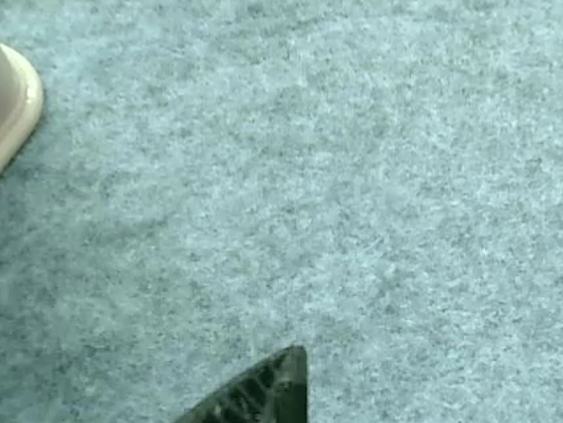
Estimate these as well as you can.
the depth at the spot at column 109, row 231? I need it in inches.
~6.8 inches
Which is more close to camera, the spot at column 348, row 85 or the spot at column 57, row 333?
the spot at column 57, row 333
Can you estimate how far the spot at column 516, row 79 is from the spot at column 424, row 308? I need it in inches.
~3.3 inches
